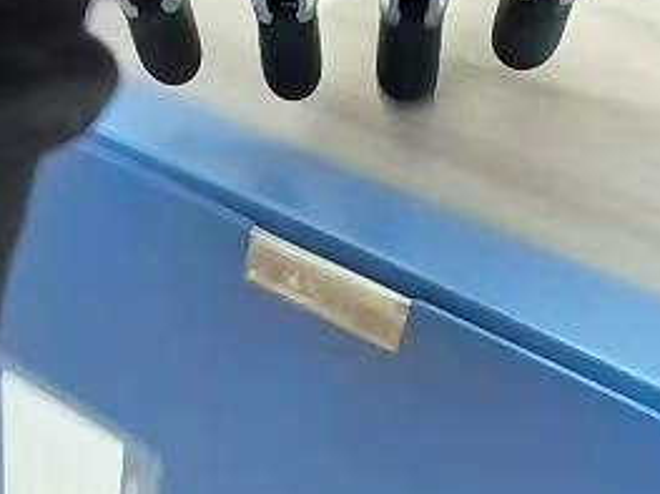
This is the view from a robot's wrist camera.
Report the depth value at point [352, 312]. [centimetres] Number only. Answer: 12.9
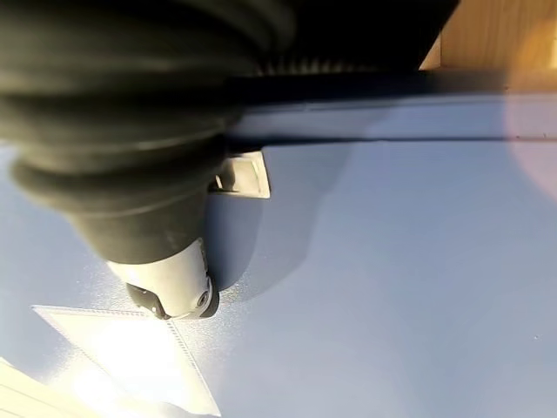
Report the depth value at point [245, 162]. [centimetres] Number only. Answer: 7.1
